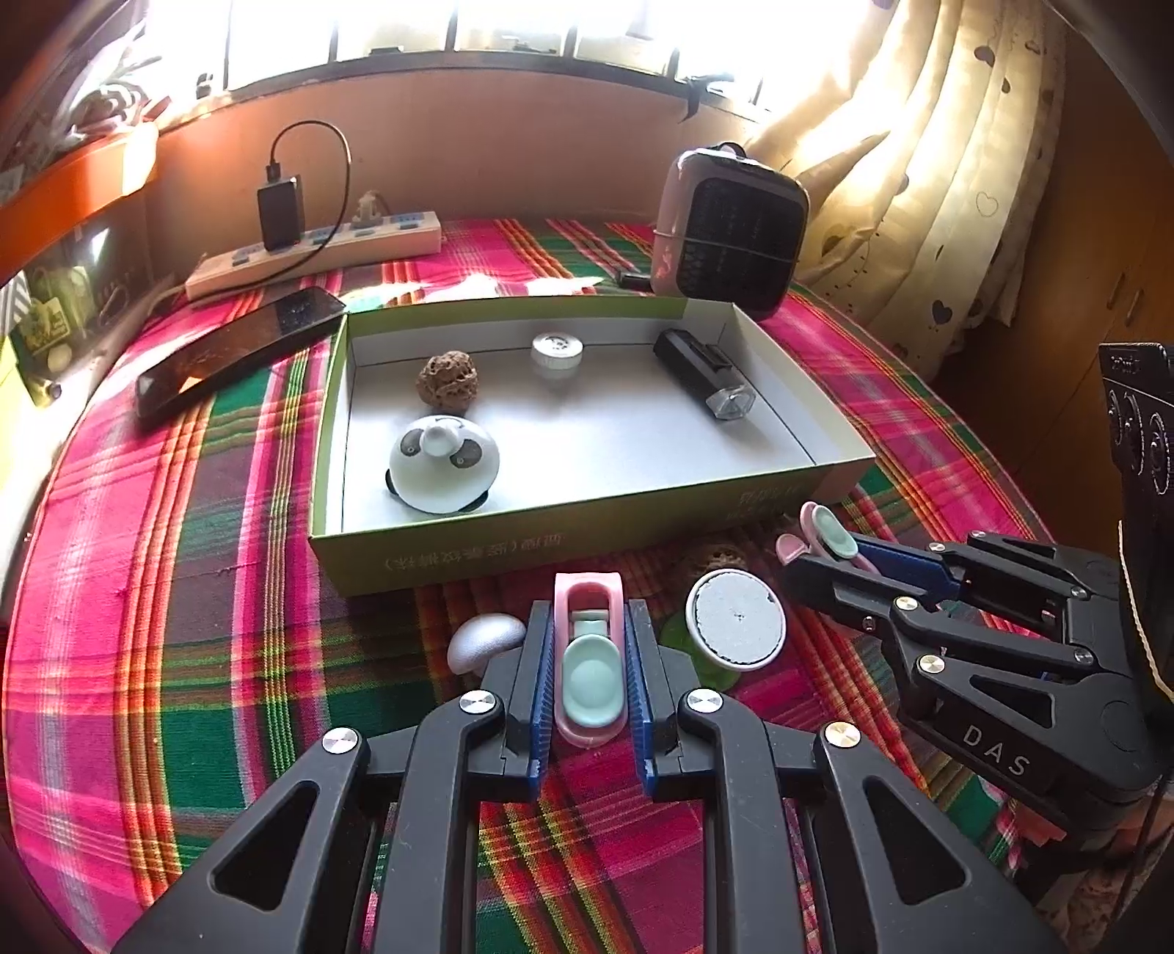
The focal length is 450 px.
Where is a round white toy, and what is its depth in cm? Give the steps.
Position in the image: (446, 461)
Endpoints: (420, 510), (466, 419)
Size in the image = √((466 - 420)² + (510 - 419)²) = 102 px
True size ≈ 3.9 cm
Depth = focal length × true size / size in the image = 450 × 3.9 / 102 = 17.2 cm
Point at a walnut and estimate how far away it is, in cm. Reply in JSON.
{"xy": [446, 385], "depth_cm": 18.9}
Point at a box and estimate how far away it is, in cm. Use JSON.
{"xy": [613, 459], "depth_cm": 20.6}
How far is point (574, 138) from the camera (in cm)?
41.9
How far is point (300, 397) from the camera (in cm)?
20.3
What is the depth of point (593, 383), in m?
0.241
